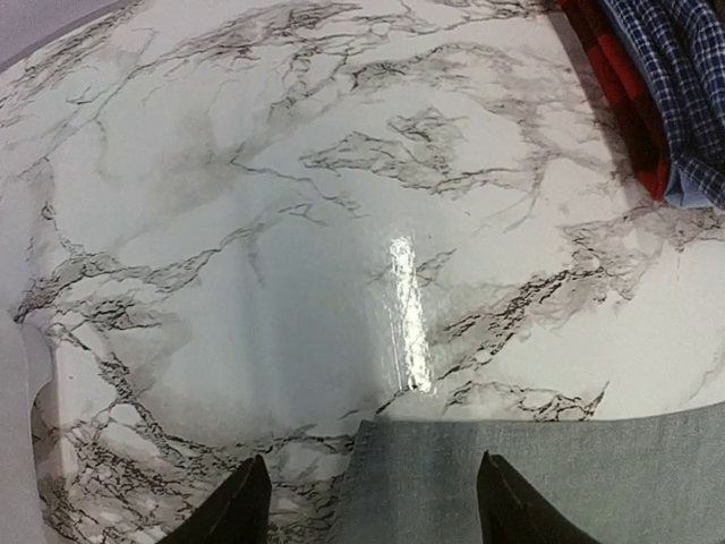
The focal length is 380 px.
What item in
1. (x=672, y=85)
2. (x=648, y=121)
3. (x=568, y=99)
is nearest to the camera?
(x=672, y=85)

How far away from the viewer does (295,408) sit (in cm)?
14.0

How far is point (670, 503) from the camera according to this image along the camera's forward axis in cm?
12.8

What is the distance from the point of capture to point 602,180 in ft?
0.51

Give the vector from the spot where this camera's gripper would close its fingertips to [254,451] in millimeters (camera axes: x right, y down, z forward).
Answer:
(-47, 15, 45)

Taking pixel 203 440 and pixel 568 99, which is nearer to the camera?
pixel 203 440

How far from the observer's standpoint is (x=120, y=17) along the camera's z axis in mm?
177

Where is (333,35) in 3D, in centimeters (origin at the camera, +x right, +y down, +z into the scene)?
(-1.8, -12.4, 16.7)

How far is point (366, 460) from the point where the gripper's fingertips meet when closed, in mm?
47

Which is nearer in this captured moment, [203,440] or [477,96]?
[203,440]

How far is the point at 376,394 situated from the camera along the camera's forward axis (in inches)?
5.55

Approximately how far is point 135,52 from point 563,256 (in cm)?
25.6

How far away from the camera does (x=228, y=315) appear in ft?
0.48

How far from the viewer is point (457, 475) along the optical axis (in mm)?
135

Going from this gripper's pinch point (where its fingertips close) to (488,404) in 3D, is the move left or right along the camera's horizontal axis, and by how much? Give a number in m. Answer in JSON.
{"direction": "right", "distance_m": 0.046}

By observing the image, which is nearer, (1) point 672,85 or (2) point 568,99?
(1) point 672,85

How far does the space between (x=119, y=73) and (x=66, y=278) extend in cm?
12.1

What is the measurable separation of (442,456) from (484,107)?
0.15 meters

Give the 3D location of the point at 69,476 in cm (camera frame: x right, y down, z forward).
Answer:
(-15.2, 9.9, 13.4)

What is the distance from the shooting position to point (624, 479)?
0.13 meters

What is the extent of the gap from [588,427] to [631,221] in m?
0.10

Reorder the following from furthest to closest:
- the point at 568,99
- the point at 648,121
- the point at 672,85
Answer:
the point at 568,99 → the point at 648,121 → the point at 672,85

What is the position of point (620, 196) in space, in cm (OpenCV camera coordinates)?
(11.9, -4.0, 15.3)

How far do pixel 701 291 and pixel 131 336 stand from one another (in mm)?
276

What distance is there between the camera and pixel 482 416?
0.456 ft

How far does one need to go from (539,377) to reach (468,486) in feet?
0.17

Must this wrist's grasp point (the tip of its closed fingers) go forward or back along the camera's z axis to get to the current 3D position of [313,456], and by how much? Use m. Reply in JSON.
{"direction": "forward", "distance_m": 0.044}
